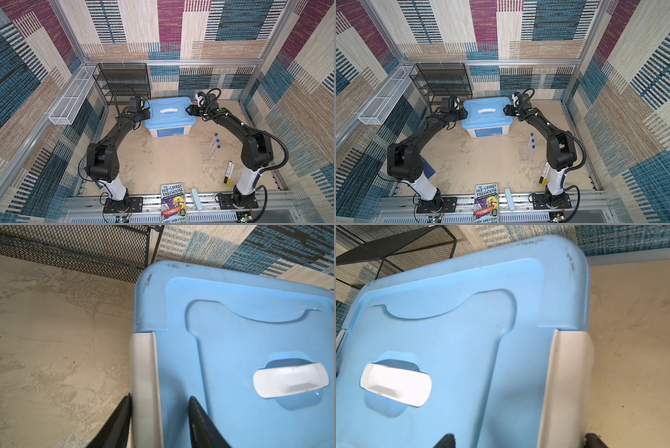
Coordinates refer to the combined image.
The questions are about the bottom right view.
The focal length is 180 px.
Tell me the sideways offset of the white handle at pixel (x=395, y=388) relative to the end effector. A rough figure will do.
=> 105 mm to the left
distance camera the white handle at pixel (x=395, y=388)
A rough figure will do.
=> 154 mm
